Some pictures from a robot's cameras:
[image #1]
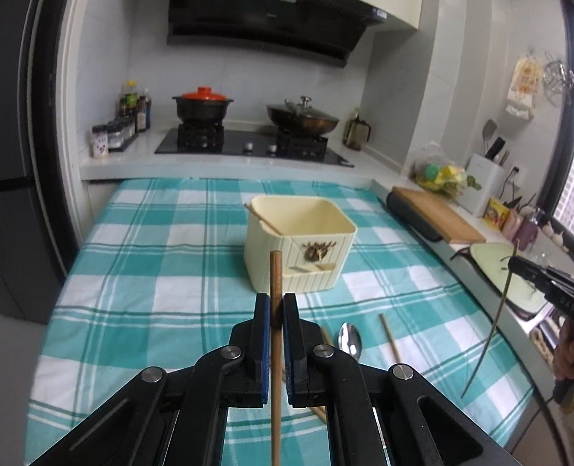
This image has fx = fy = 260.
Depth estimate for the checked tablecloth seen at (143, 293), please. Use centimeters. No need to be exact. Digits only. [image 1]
36
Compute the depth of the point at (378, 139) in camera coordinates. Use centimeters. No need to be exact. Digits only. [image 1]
122
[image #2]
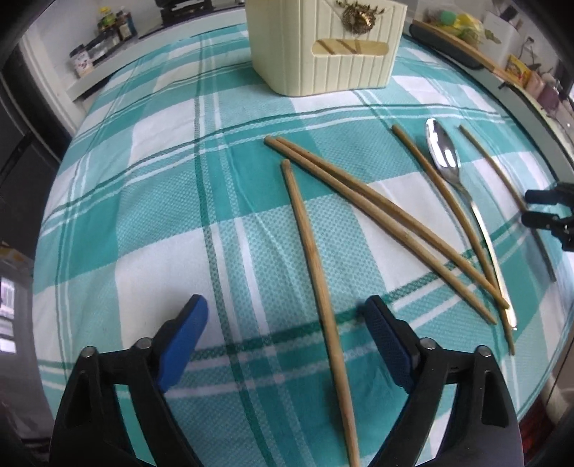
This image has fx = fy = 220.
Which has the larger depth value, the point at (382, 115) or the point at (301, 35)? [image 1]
point at (382, 115)
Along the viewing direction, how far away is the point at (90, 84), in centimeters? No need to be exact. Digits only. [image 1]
55
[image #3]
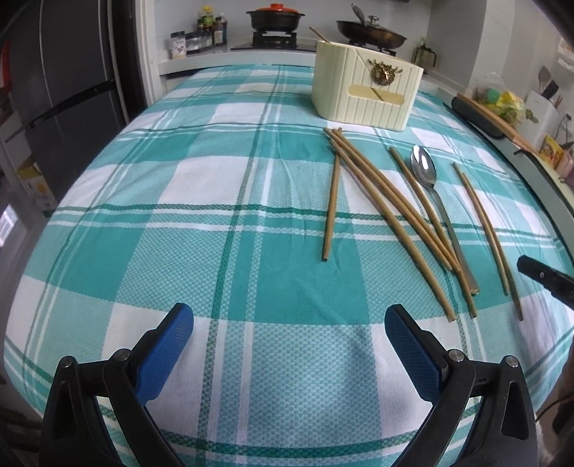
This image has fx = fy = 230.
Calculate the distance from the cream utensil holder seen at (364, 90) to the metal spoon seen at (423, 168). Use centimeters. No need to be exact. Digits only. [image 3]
15
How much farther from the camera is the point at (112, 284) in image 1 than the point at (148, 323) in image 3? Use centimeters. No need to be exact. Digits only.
23
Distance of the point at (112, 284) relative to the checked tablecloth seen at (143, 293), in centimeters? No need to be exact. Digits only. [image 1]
6
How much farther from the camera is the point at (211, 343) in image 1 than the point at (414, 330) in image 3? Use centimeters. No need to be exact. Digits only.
24
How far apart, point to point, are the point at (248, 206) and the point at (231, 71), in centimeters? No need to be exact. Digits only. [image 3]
60
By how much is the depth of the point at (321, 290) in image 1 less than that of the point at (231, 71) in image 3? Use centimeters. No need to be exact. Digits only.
10
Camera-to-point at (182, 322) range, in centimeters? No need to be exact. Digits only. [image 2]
8
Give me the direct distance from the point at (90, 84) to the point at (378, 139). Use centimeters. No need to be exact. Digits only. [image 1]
131
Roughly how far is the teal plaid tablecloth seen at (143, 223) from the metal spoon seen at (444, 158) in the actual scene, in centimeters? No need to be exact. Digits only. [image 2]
26
